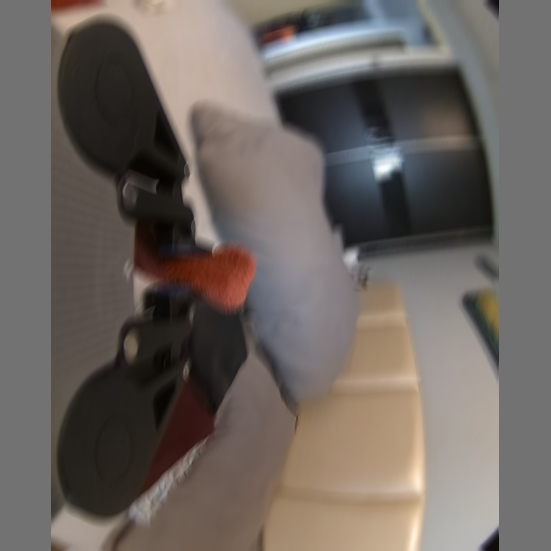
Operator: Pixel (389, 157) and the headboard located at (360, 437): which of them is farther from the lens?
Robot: pixel (389, 157)
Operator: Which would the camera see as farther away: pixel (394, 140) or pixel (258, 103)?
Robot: pixel (394, 140)
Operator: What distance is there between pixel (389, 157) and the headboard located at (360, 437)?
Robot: about 2.15 metres
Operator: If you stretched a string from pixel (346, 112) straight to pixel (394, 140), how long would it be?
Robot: about 0.49 metres
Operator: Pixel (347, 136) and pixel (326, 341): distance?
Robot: about 1.95 metres
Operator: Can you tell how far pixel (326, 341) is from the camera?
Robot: about 0.77 metres
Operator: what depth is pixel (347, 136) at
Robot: about 1.98 metres
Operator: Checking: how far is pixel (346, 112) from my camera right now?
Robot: about 1.89 metres
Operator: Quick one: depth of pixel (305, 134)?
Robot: about 2.08 metres
